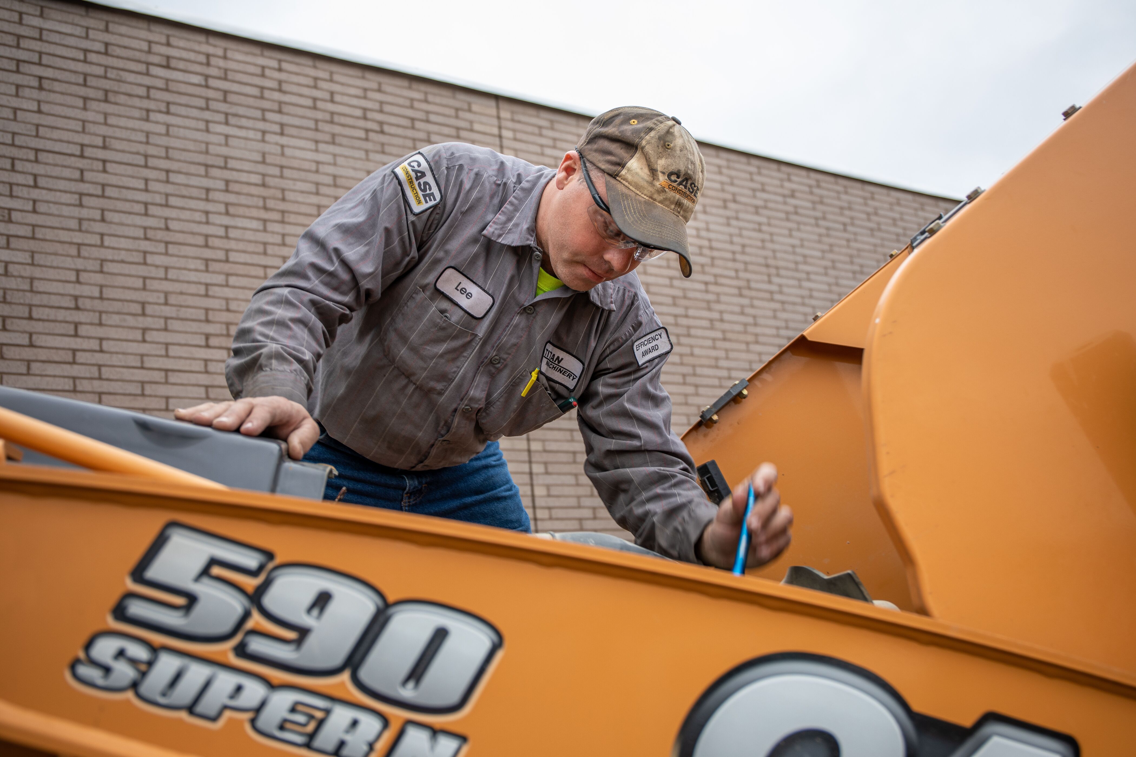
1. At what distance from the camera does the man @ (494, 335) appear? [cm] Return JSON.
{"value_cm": 128.6}
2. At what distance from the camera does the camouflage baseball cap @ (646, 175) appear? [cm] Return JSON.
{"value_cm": 115.5}
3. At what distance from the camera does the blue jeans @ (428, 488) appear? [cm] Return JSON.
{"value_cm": 142.1}
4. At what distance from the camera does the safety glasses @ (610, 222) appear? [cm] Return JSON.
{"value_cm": 116.9}
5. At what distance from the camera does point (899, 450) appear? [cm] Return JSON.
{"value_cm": 99.7}
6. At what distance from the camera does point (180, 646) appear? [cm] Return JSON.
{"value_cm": 72.1}
